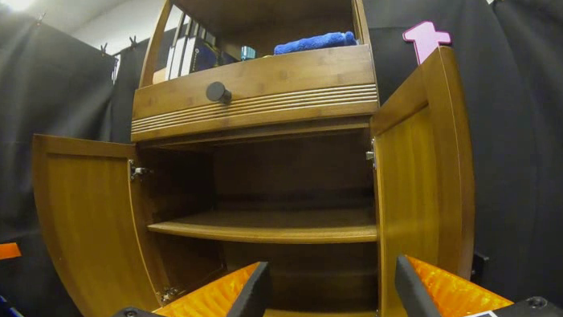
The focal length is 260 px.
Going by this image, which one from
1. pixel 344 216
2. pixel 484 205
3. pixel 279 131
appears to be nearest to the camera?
pixel 279 131

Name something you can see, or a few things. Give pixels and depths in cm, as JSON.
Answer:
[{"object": "round knob", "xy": [218, 92], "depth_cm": 45.6}, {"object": "blue cloth", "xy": [315, 41], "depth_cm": 48.6}, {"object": "wooden shoe cabinet", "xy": [260, 91], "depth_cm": 47.0}]

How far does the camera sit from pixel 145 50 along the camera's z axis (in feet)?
3.834

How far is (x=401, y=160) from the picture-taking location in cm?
27.3

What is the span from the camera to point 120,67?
118.5 cm

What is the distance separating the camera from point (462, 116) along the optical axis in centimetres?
13.2

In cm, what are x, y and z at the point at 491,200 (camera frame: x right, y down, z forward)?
(71.7, 17.4, 66.3)

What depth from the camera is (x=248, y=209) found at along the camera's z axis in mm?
769

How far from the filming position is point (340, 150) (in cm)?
75.0

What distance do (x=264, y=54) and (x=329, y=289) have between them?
0.930 meters

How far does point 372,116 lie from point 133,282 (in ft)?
2.149

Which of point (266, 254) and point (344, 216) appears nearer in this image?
point (344, 216)

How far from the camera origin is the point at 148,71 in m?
0.617

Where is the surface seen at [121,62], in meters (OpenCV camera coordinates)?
(-0.964, -0.611, 1.188)

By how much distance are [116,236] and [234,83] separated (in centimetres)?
45.9

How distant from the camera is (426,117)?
18.2 centimetres

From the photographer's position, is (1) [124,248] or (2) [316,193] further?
(2) [316,193]

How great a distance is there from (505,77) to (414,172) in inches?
35.41
